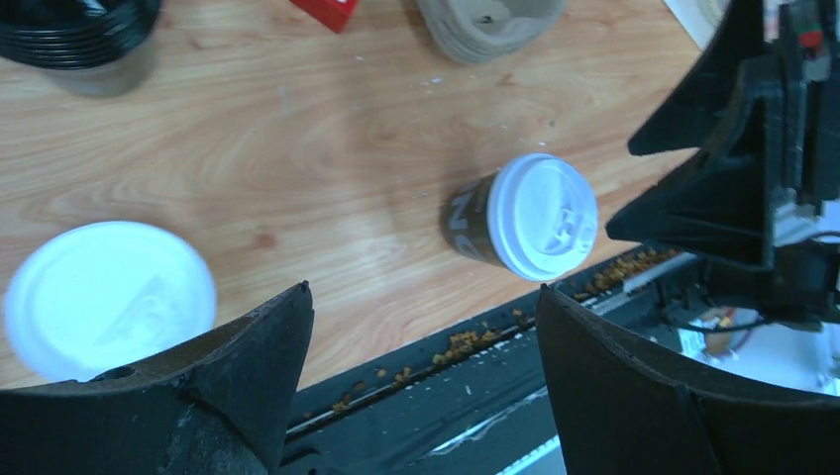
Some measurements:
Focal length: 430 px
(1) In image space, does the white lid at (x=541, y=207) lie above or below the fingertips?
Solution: above
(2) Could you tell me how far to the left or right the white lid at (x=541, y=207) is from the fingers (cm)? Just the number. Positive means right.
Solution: 7.8
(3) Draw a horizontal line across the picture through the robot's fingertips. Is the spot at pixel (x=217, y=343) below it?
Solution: yes
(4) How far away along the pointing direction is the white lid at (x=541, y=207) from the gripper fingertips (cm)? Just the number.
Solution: 12.0
